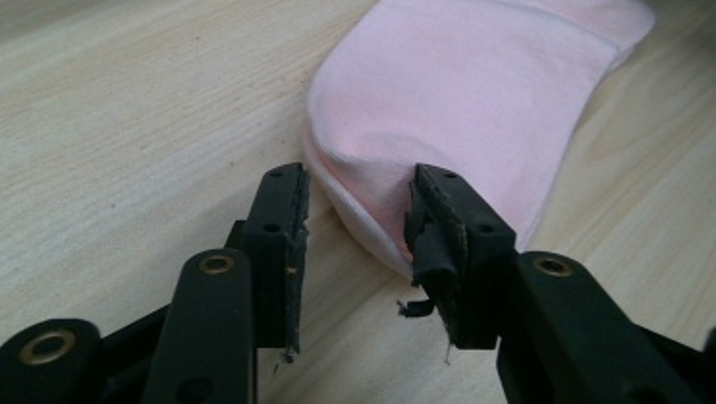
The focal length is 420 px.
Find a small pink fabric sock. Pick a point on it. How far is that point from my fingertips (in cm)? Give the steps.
Where the fingertips would meet: pixel (358, 205), depth ≈ 11.4 cm
Small pink fabric sock: pixel (460, 76), depth ≈ 14.5 cm
Ahead = object depth - fingertip depth = 14.5 - 11.4 = 3.1 cm
Right of the fingertips ≈ 3.8 cm
Down from the fingertips ≈ -4.3 cm
Distance = √(ahead² + right² + down²) = √(3.1² + 3.8² + (-4.3)²) = 6.5 cm
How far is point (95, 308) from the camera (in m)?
0.103
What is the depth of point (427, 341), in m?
0.114
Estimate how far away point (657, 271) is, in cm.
13.8
